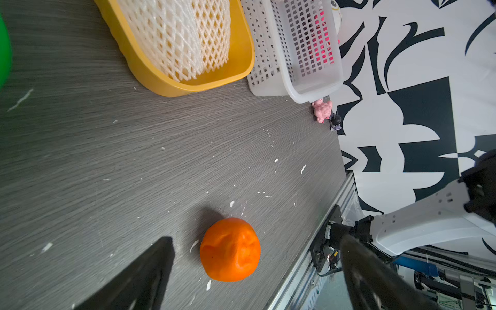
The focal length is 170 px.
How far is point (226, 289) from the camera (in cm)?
26.0
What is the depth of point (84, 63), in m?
0.170
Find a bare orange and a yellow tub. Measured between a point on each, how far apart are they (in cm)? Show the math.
Bare orange: at (230, 248), depth ≈ 20.4 cm
Yellow tub: at (236, 69), depth ≈ 24.2 cm
Difference across the image ≈ 21.4 cm
Depth difference = 24.2 - 20.4 = 3.8 cm
Straight-line distance = √(difference across the image² + depth difference²) = √(21.4² + 3.8²) = 21.7 cm
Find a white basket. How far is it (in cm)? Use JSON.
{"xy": [295, 37], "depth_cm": 43.0}
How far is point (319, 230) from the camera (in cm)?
46.9
